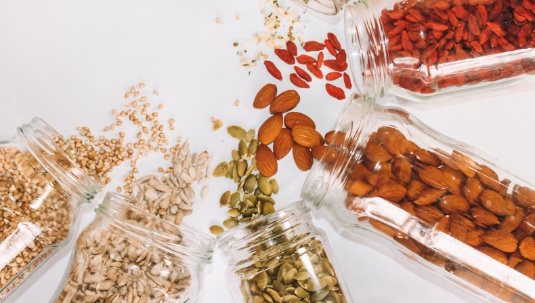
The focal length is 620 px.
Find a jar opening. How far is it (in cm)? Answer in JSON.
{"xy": [56, 158], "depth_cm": 40.1}
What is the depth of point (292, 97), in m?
0.46
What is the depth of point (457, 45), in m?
0.41
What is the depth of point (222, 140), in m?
0.47
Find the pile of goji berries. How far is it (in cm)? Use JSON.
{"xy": [314, 64], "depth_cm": 46.9}
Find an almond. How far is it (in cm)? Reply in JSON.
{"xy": [500, 240], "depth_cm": 37.4}
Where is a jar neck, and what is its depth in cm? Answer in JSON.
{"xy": [345, 152], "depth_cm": 39.9}
